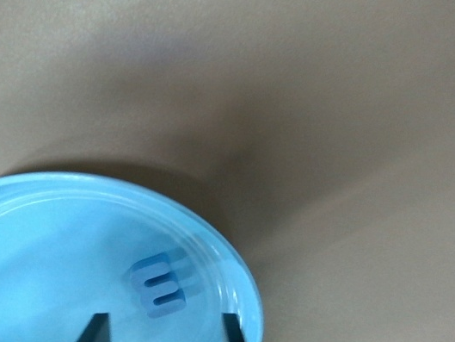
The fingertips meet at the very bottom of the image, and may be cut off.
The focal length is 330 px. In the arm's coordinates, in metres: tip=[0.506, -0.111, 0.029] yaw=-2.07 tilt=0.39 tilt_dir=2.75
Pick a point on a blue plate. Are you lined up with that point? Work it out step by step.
Blue plate: pixel (2, 251)
Where the gripper would land: (165, 293)
Gap right in the image ~ -0.083 m
Gap up in the image ~ 0.032 m
Image right, in the arm's axes = (cos(yaw), sin(yaw)) = (cos(-2.07), sin(-2.07)) = (-0.479, -0.878)
Image up, in the arm's axes = (-sin(yaw), cos(yaw)) = (0.878, -0.479)
Move = gap right * image right + gap up * image up = -0.083 * (-0.479, -0.878) + 0.032 * (0.878, -0.479) = (0.068, 0.058) m
Target = tip + move = (0.506, -0.111) + (0.068, 0.058) = (0.574, -0.053) m
Length of the move = sqrt(0.068**2 + 0.058**2) = 0.089 m
Lined up (within 0.02 m)? 0.089 >= 0.02, so no
